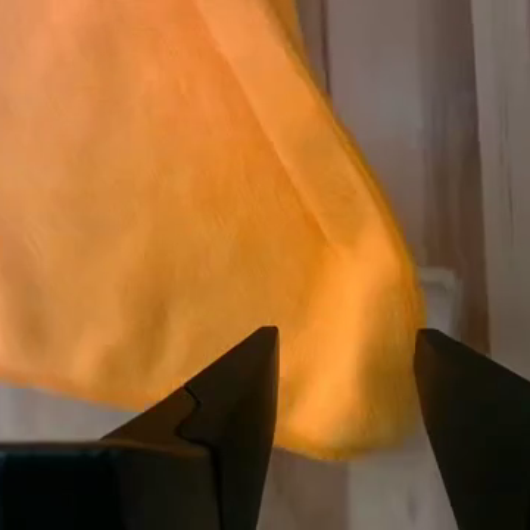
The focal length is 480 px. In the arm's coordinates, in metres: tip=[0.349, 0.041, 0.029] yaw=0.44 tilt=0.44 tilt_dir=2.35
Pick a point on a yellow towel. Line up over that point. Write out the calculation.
Yellow towel: pixel (111, 205)
Where the gripper would land: (363, 340)
Error right in the image ≈ -0.085 m
Error up in the image ≈ 0.043 m
Image right, in the arm's axes = (cos(yaw), sin(yaw)) = (cos(0.44), sin(0.44)) = (0.905, 0.426)
Image up, in the arm's axes = (-sin(yaw), cos(yaw)) = (-0.426, 0.905)
Move = error right × image right + error up × image up = -0.085 × (0.905, 0.426) + 0.043 × (-0.426, 0.905) = (-0.095, 0.003) m
Goal = tip + move = (0.349, 0.041) + (-0.095, 0.003) = (0.254, 0.044) m
Length of the move = √((-0.095)² + 0.003²) = 0.095 m
Lined up already (within 0.02 m)? 0.095 ≥ 0.02, so no
